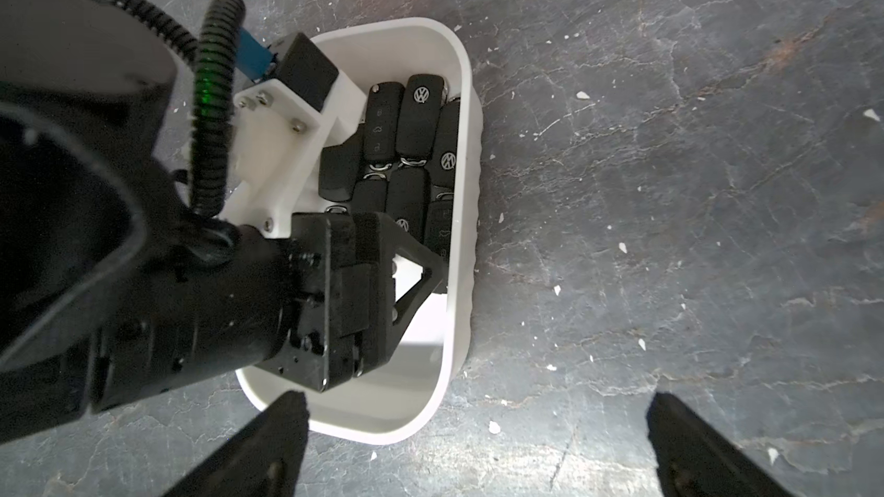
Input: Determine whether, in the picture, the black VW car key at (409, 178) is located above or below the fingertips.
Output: above
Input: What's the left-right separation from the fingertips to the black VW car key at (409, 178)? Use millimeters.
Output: 58 mm to the left
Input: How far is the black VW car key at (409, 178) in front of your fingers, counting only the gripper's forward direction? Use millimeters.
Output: about 186 mm
